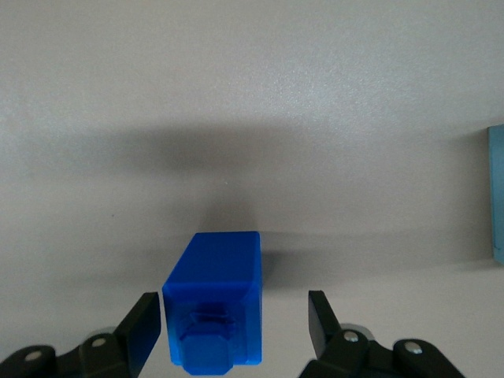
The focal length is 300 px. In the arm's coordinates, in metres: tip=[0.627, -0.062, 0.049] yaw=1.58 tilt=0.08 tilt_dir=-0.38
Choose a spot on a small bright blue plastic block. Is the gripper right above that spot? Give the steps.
Small bright blue plastic block: pixel (214, 298)
Going straight down, the gripper lands at: (236, 293)
Offset right in the image ~ -0.008 m
Offset up in the image ~ 0.007 m
Image right, in the arm's axes = (cos(yaw), sin(yaw)) = (cos(1.58), sin(1.58)) = (-0.009, 1.000)
Image up, in the arm's axes = (-sin(yaw), cos(yaw)) = (-1.000, -0.009)
Move = offset right * image right + offset up * image up = -0.008 * (-0.009, 1.000) + 0.007 * (-1.000, -0.009) = (-0.007, -0.008) m
Target = tip + move = (0.627, -0.062) + (-0.007, -0.008) = (0.620, -0.070) m
Distance to move = sqrt((-0.007)**2 + (-0.008)**2) = 0.011 m
Lined up (within 0.02 m)? 0.011 < 0.02, so yes
